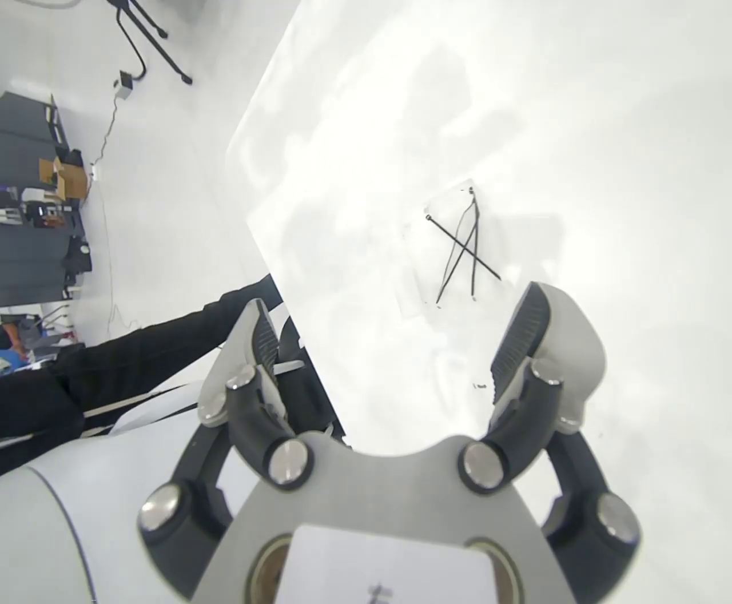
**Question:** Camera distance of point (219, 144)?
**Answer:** about 1.619 m

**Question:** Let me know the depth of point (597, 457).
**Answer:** about 0.192 m

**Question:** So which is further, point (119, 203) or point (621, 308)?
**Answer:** point (119, 203)

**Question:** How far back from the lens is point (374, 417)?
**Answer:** about 0.305 m

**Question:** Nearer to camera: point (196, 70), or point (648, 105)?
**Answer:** point (648, 105)

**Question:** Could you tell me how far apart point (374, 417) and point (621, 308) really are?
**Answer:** about 0.263 m

